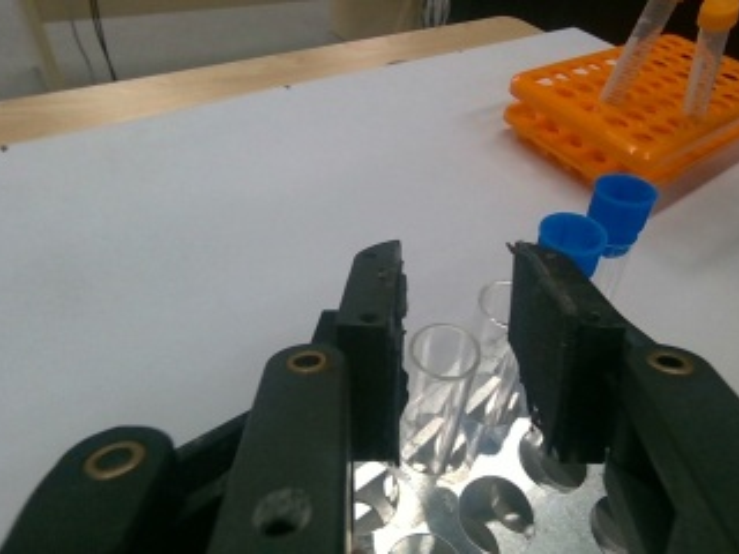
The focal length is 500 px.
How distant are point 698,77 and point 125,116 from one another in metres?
0.42

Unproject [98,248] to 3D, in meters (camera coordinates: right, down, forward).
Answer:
(-0.143, -0.015, 0.275)

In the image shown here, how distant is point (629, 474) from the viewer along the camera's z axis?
73 mm

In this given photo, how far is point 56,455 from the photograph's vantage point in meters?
0.20

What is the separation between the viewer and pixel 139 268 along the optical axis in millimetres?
267

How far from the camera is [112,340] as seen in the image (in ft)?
0.77

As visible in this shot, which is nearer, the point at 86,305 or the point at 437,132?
the point at 86,305

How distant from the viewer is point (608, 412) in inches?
3.11

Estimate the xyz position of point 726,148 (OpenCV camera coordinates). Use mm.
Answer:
(314, -113, 416)

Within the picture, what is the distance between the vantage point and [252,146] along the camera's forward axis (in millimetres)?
356

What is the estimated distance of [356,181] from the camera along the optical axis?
338 mm

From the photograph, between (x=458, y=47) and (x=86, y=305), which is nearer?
(x=86, y=305)

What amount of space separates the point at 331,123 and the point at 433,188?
103 millimetres

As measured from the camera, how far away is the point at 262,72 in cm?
47.6

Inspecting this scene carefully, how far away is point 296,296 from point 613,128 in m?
0.23

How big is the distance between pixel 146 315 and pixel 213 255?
0.05 meters

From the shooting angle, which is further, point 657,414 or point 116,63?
point 116,63
